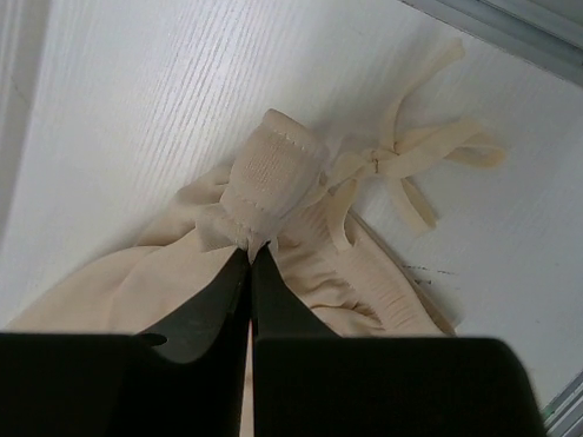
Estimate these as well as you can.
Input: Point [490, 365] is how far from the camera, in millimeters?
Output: approximately 34mm
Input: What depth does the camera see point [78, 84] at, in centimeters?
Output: approximately 28.3cm
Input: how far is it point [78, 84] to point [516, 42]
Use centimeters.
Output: approximately 26.0cm
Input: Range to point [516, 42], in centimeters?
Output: approximately 25.2cm
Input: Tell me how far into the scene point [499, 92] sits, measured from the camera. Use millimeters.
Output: approximately 257mm
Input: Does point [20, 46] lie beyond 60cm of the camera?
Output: no
